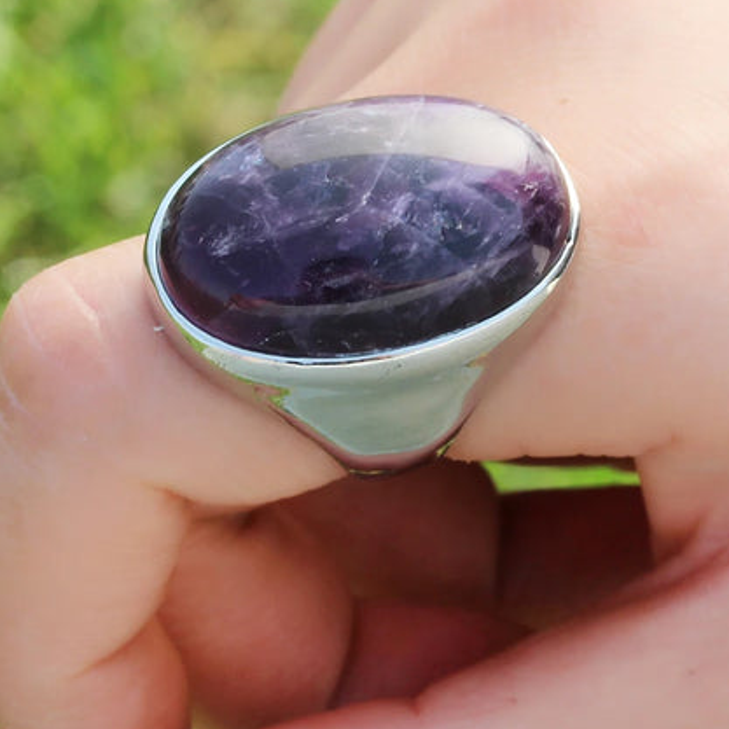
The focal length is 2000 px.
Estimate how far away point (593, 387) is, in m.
0.142
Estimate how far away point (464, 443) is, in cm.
14.7
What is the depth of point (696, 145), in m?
0.145
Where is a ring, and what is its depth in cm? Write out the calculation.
Position in the image: (366, 264)
Opposite edges: (159, 317), (576, 208)
Size in pixels = √((576 - 159)² + (317 - 208)²) = 431 px
Real size ≈ 3.0 cm
Depth = focal length × real size / size in pixels = 2000 × 3.0 / 431 = 13.9 cm
